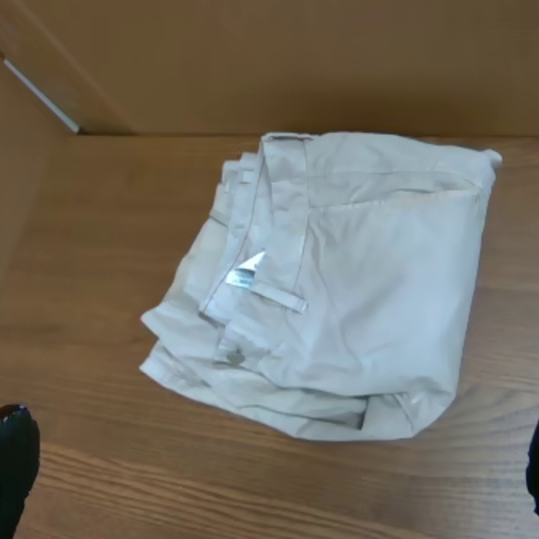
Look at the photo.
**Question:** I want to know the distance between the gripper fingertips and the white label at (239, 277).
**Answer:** ~38.9 centimetres

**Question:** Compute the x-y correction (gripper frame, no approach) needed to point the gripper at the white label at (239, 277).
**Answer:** 4.4 centimetres to the left and 16.0 centimetres down

